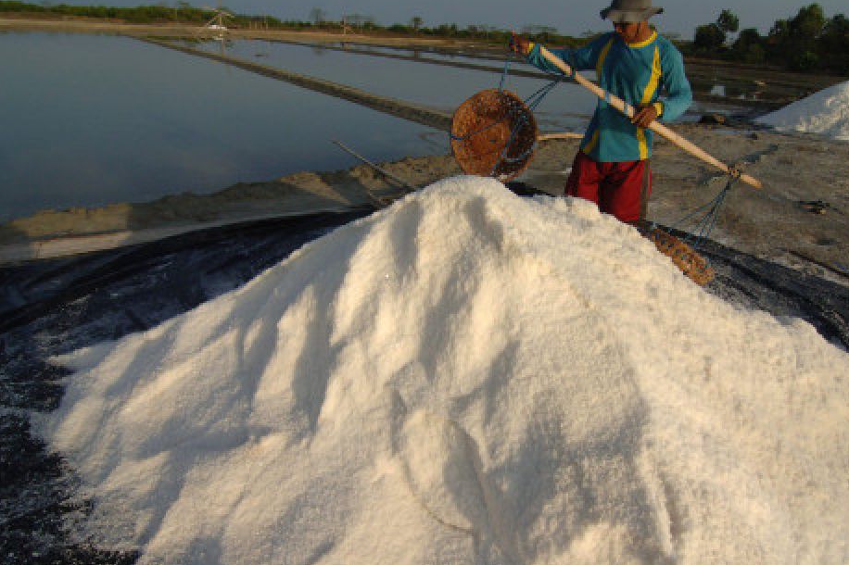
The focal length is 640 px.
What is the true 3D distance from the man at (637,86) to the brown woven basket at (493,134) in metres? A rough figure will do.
Estimated: 0.9 meters.

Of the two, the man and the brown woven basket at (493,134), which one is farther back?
Probably the brown woven basket.

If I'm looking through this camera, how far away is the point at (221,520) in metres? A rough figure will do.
The depth is 2.1 meters.

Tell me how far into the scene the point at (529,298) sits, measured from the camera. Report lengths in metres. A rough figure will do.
It's roughly 2.2 meters from the lens.

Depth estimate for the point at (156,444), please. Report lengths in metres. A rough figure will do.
About 2.4 meters.

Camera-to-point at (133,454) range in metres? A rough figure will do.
Approximately 2.3 meters.

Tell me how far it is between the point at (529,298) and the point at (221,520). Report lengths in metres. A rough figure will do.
Somewhere around 1.3 meters.

